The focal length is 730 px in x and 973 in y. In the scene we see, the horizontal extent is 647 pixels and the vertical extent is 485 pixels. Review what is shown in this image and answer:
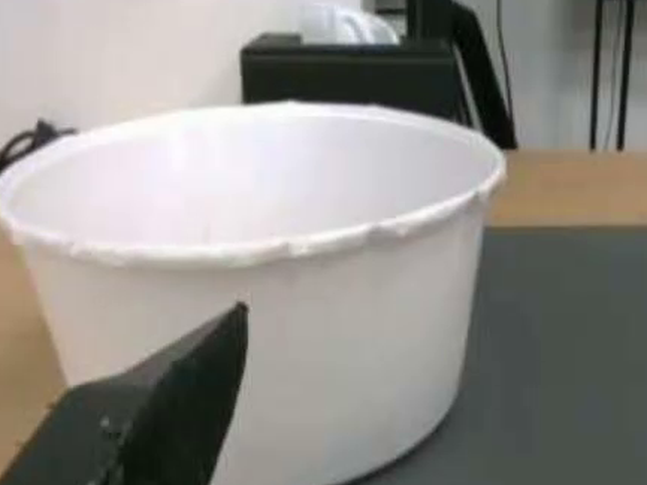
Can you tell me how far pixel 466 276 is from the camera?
318mm

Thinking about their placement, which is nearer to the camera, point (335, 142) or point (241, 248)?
point (241, 248)

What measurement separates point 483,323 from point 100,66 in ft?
1.845

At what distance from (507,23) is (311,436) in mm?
2897

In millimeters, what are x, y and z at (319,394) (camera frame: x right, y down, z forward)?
(-1, 44, 284)

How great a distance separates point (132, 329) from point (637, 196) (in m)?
0.520

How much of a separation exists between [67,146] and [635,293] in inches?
13.59

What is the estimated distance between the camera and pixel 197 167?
455 millimetres

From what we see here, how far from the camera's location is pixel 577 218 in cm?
60.4

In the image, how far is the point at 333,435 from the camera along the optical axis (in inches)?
11.51

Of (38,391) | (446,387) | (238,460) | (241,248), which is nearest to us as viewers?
(241,248)

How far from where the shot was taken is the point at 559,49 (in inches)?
117.57

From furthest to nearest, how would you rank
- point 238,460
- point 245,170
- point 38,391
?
1. point 245,170
2. point 38,391
3. point 238,460

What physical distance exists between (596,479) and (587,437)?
0.094 ft

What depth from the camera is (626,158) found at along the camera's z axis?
771 mm

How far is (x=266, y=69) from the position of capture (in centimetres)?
70.8

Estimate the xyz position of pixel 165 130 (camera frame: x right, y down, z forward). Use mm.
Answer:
(-87, -47, 450)

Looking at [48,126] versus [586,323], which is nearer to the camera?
[586,323]

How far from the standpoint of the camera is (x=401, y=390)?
0.987 ft

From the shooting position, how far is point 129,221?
42.3 centimetres

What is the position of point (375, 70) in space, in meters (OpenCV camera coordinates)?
(0.053, -0.120, 0.703)

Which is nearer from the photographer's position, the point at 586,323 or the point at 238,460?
the point at 238,460

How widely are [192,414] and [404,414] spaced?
0.210m
